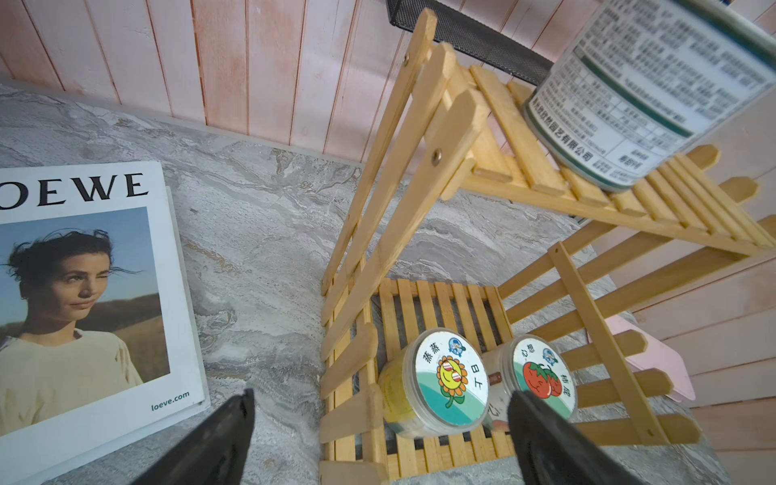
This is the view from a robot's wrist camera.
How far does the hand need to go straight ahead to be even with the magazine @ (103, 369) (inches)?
3.5 inches along the approach axis.
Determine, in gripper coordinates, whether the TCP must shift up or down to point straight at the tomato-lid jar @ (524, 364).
In the gripper frame, pointing straight at the tomato-lid jar @ (524, 364) requires the gripper to move down.
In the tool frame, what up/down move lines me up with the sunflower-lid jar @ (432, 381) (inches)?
Shift 4.5 inches down.
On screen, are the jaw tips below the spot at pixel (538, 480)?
No.
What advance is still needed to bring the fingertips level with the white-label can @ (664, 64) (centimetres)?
That'd be 5.8 centimetres.
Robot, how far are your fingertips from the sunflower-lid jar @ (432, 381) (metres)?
Distance is 0.156 metres.
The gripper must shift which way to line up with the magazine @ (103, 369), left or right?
The magazine @ (103, 369)? left.
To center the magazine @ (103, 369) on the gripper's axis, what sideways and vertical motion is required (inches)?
In the gripper frame, pointing the fingers straight at the magazine @ (103, 369) calls for a shift of 8.7 inches to the left and 3.5 inches down.
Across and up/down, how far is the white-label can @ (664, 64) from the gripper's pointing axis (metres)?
You'd move 0.107 metres to the right and 0.100 metres up.
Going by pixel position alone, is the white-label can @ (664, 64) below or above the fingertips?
The white-label can @ (664, 64) appears above the fingertips in the picture.
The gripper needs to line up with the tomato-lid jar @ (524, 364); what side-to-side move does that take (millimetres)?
It's 143 millimetres to the right.
